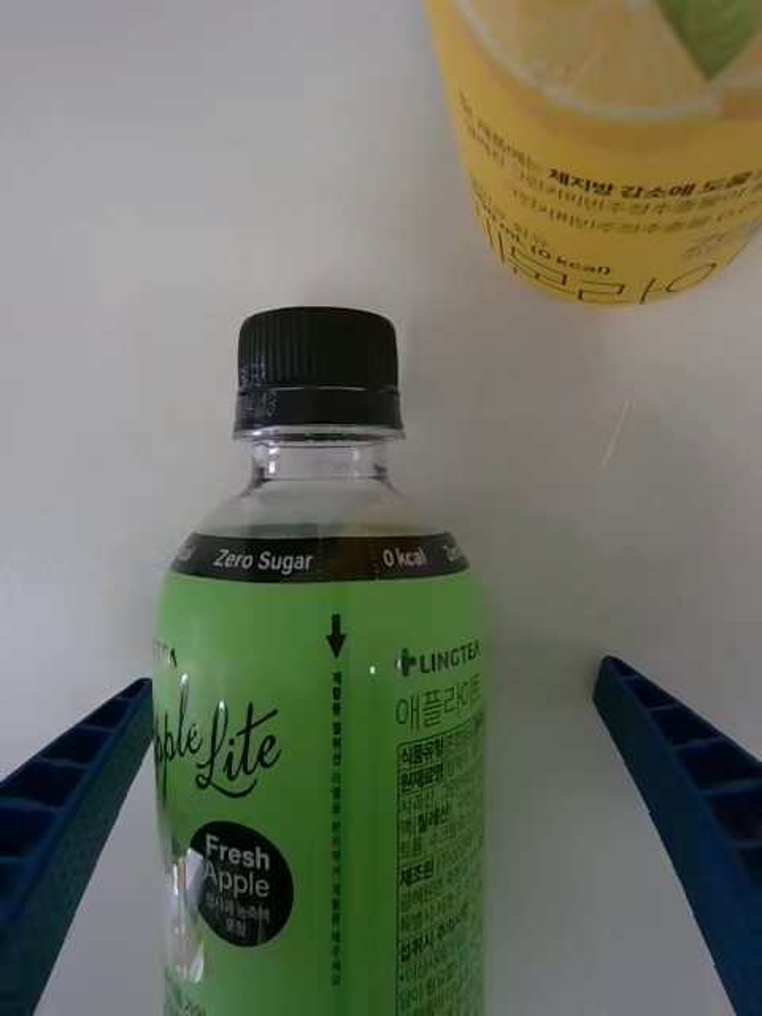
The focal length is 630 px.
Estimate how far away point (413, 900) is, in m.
0.097
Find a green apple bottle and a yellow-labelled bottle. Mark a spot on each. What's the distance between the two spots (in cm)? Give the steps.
Green apple bottle: pixel (318, 746), depth: about 9.2 cm
Yellow-labelled bottle: pixel (610, 151), depth: about 6.9 cm
Gap across the image: about 8.3 cm
Depth gap = 9.2 - 6.9 = 2.3 cm
Total distance = sqrt(gap across the image^2 + depth gap^2) = sqrt(8.3^2 + 2.3^2) = 8.6 cm
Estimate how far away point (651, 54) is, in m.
0.052
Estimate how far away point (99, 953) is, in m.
0.179
